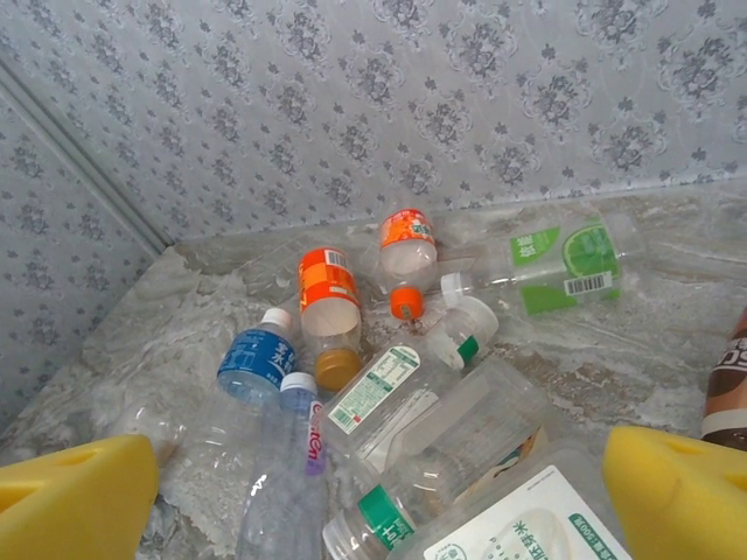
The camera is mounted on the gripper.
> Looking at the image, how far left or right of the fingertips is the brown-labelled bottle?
My estimate is 186 millimeters right.
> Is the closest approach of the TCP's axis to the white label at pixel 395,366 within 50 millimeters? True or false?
False.
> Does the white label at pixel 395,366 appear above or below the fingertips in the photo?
In the photo, the white label at pixel 395,366 is above the fingertips.
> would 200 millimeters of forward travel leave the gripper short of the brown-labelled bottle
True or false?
False.
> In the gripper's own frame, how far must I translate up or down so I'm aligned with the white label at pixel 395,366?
Move the gripper 128 millimeters down.
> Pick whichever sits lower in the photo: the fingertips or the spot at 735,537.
In the photo, the spot at 735,537 appears lower than the fingertips.
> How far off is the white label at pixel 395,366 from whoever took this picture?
335 millimeters from the camera.
